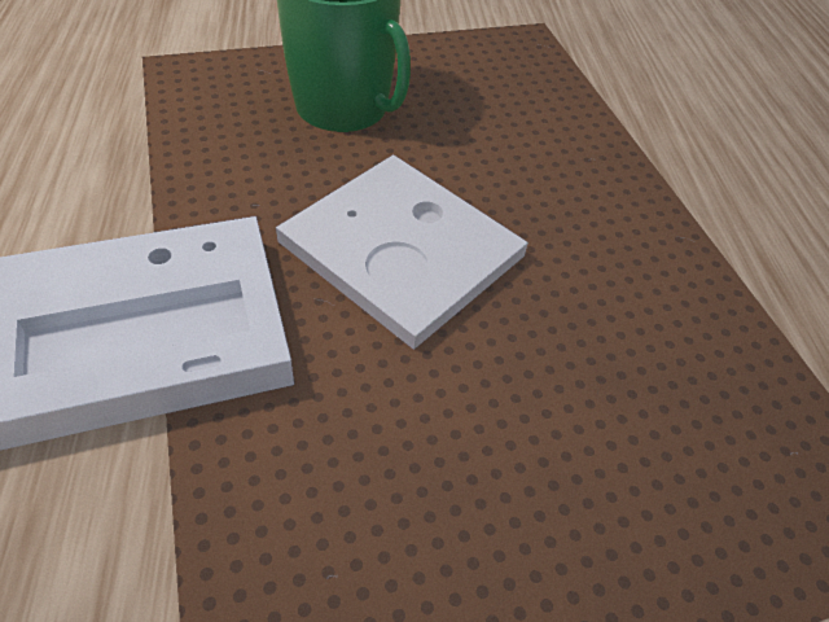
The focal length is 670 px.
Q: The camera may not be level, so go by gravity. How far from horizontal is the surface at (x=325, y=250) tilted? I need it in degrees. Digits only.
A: 0
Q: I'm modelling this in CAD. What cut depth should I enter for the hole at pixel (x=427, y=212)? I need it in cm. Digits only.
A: 0.9
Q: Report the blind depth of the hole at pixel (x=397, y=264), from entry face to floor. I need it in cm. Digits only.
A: 0.4
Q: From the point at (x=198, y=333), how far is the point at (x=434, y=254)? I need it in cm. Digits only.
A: 16.5
